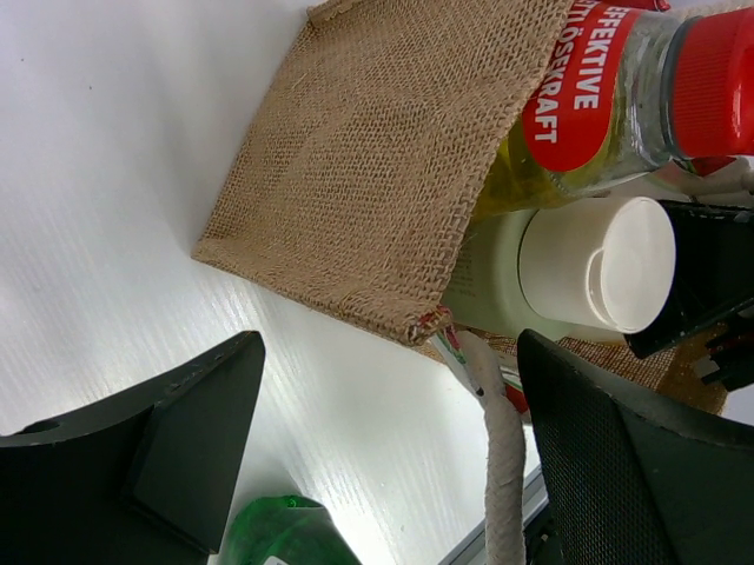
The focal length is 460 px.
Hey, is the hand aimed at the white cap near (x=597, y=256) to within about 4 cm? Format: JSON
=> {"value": false}
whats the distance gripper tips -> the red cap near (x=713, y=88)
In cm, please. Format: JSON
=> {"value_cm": 10.6}
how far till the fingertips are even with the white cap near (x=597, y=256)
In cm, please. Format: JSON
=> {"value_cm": 2.0}
